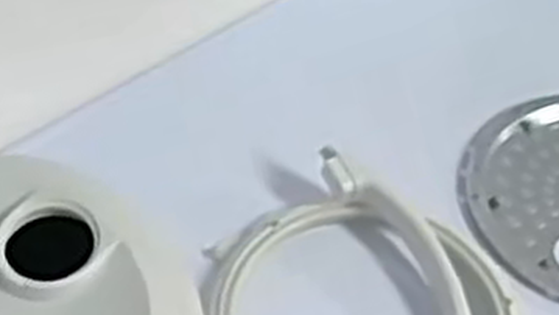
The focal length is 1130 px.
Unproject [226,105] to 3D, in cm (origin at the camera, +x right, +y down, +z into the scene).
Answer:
(-6.1, -6.0, 128.8)

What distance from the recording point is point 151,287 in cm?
48.2

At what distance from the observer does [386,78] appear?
49.35 inches

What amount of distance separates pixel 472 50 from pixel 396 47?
0.084 metres

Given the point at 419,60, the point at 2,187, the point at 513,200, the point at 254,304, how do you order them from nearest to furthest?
the point at 2,187
the point at 254,304
the point at 513,200
the point at 419,60

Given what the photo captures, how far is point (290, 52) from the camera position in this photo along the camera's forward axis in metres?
1.264

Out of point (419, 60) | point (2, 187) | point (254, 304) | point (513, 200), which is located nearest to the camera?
point (2, 187)

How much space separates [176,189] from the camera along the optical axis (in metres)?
1.290

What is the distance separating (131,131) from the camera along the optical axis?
1.261m

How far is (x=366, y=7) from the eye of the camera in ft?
4.070

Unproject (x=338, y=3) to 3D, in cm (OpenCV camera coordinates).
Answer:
(6.5, -16.9, 124.1)

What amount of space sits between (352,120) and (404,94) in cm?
6.6

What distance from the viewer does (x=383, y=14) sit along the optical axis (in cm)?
124.1

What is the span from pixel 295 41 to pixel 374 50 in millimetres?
89

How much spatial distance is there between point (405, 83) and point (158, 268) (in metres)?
0.795

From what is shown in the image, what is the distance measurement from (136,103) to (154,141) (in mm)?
50

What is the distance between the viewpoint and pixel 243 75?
4.192 ft

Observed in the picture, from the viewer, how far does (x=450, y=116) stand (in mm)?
1248

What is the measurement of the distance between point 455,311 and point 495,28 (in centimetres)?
54.7

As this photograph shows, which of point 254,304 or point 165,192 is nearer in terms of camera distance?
point 254,304

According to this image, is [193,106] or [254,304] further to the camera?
[193,106]

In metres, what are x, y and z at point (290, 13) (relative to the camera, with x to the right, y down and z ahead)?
(0.012, -0.160, 1.246)

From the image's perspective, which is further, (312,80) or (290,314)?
(312,80)
